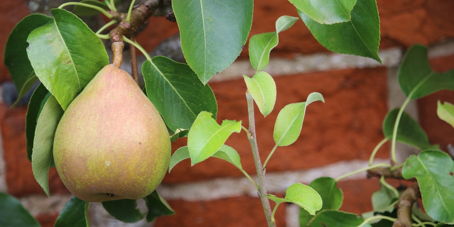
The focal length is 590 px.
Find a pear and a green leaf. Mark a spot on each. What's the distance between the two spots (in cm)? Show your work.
Pear: pixel (111, 140), depth ≈ 36.5 cm
Green leaf: pixel (66, 56), depth ≈ 39.5 cm
Offset across the image ≈ 6.6 cm
Depth offset = 39.5 − 36.5 = 3.0 cm
Distance = √(offset across the image² + depth offset²) = √(6.6² + 3.0²) = 7.2 cm
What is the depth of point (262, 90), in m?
0.38
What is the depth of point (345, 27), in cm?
43.3
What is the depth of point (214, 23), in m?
0.39
